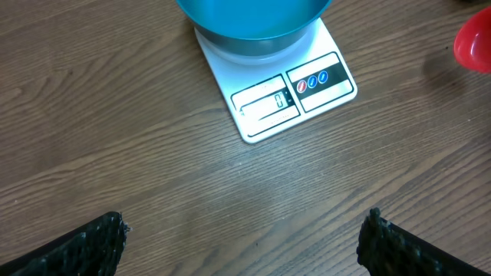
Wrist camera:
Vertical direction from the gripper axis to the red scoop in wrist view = up
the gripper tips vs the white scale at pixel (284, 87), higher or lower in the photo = lower
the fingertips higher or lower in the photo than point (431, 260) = higher
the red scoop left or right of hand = right
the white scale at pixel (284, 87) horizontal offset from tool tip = 4.5 cm right
